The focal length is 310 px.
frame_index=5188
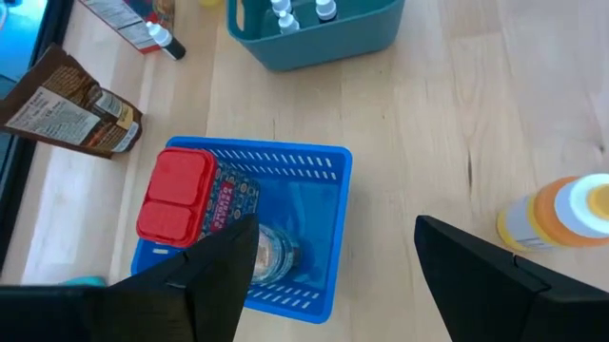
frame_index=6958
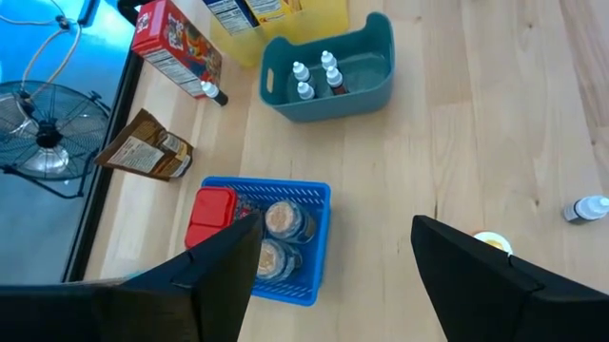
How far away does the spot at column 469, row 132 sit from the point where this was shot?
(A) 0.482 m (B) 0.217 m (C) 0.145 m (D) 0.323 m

(D) 0.323 m

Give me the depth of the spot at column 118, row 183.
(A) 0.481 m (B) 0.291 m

(A) 0.481 m

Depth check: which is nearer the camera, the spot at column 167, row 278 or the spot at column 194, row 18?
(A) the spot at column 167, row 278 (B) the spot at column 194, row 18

(A) the spot at column 167, row 278

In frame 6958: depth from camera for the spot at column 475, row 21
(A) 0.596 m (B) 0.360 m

(B) 0.360 m

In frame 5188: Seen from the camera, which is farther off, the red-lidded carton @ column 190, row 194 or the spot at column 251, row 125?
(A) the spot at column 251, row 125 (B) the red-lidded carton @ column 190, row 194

(A) the spot at column 251, row 125

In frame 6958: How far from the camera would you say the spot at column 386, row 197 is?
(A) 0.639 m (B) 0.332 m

(B) 0.332 m

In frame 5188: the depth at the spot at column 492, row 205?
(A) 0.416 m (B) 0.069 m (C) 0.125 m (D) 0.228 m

(D) 0.228 m

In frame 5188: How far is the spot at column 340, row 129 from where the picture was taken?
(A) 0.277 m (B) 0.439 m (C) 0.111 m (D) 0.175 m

(A) 0.277 m

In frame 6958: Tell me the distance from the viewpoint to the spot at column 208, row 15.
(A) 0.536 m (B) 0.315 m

(A) 0.536 m

